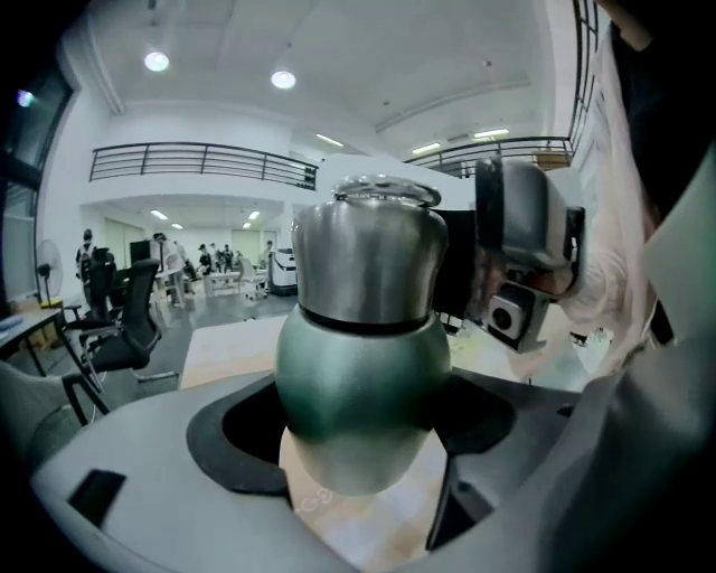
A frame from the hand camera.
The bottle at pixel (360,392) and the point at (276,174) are 5.30m apart.
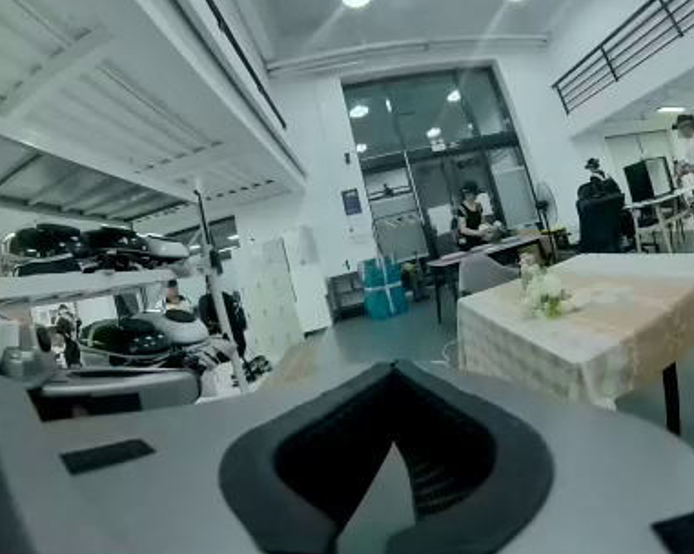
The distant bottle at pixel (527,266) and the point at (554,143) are 5.72m apart.
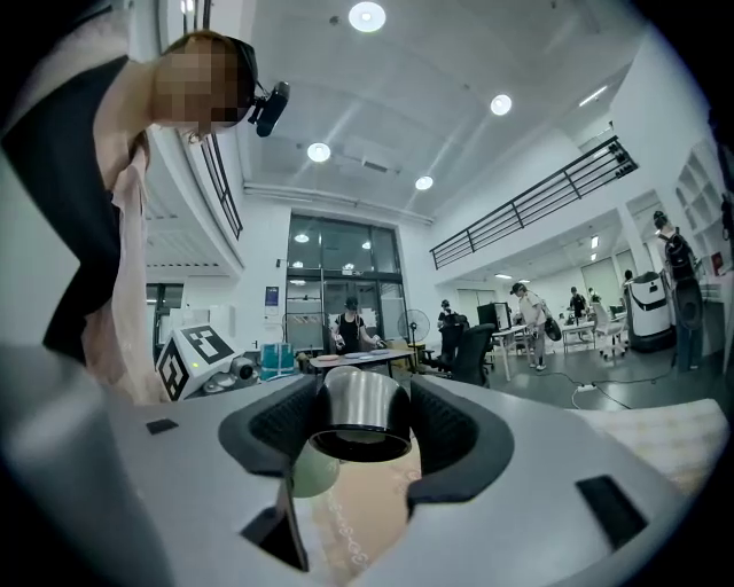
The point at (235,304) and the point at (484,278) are 7.08m apart.
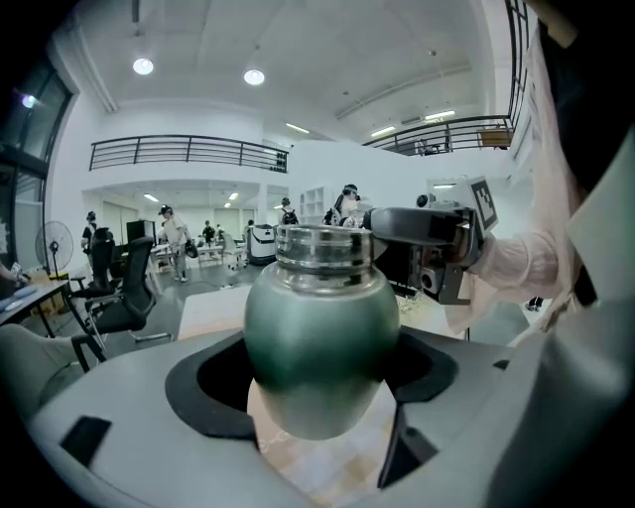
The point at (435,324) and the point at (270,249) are 3.81m apart.
